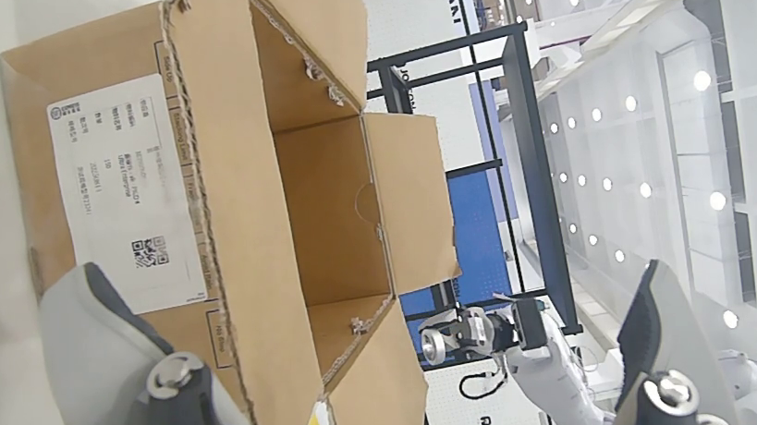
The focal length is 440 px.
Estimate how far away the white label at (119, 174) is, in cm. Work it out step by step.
Real span ≈ 12.7 cm
Endpoints: (102, 89), (148, 312)
Apparent span = √((148 − 102)² + (312 − 89)²) = 228 px
Distance from the camera = focal length × real span / apparent span = 440 × 12.7 / 228 = 24.5 cm
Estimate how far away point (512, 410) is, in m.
3.540
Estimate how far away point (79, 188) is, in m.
0.245
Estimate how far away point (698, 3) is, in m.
4.727
